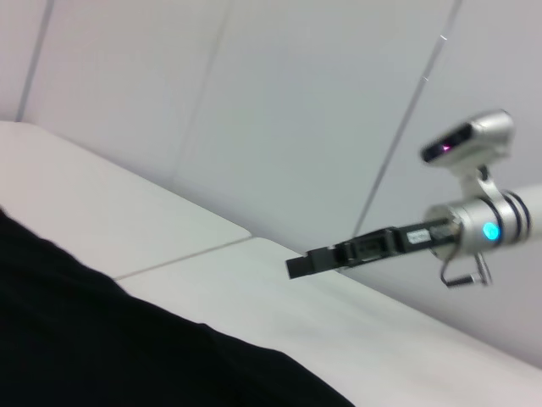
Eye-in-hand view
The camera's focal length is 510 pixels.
In the real scene, the spot at pixel column 114, row 176 and the slim dark bar at column 356, row 252 are separated by 58.5 cm, point to point.
Measured from the camera, the spot at pixel column 467, row 19 is 82.8 cm away.
From the spot at pixel column 467, row 19 to the spot at pixel column 24, row 254 it is 72.8 cm.
Of the slim dark bar at column 356, row 252 and the spot at pixel column 93, row 368, the one sitting further away is the slim dark bar at column 356, row 252.
Measured from the camera, the spot at pixel column 362, row 31 is 88.4 cm away.
The spot at pixel column 114, row 176 is farther from the camera than the spot at pixel column 24, row 254 by 42.9 cm.
